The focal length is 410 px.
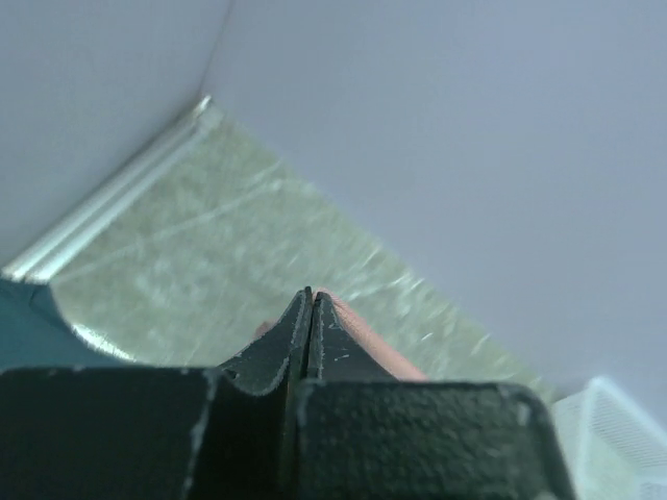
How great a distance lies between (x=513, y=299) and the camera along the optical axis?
2.288ft

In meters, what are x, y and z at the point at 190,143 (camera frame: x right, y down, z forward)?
(-0.218, -0.168, 0.625)

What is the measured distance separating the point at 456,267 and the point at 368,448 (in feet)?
2.315

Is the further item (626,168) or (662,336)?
(662,336)

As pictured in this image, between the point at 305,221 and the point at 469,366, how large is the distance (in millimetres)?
399

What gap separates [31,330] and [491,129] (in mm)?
572

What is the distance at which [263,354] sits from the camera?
88 millimetres

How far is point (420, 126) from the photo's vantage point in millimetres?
540

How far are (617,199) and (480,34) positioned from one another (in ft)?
0.850

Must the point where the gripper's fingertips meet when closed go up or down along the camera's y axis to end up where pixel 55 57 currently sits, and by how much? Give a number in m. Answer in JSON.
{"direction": "up", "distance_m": 0.173}

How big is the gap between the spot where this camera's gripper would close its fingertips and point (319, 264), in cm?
51.3

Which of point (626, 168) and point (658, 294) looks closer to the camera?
point (626, 168)

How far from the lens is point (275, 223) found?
0.649m

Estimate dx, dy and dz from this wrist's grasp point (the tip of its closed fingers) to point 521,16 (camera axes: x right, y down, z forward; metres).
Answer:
(0.194, -0.252, 0.250)

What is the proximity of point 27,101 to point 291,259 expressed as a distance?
0.386m

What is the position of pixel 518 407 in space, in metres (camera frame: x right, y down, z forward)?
(0.015, 0.012, 0.032)

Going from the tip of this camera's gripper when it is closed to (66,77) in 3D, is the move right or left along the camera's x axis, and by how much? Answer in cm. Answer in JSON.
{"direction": "left", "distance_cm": 22.5}

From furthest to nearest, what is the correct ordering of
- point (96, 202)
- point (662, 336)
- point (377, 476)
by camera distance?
1. point (662, 336)
2. point (96, 202)
3. point (377, 476)

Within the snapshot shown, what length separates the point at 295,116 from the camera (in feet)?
2.043

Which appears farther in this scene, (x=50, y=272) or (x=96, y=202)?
(x=96, y=202)

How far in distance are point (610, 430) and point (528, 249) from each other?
51.4 cm

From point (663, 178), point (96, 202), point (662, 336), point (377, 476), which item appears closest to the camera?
point (377, 476)

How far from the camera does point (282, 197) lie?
2.206 feet

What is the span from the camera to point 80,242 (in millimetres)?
506

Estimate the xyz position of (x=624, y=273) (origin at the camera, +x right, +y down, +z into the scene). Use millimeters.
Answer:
(408, 29, 562)

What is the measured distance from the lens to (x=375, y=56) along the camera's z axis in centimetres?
49.9

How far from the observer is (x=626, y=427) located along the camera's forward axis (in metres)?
0.797
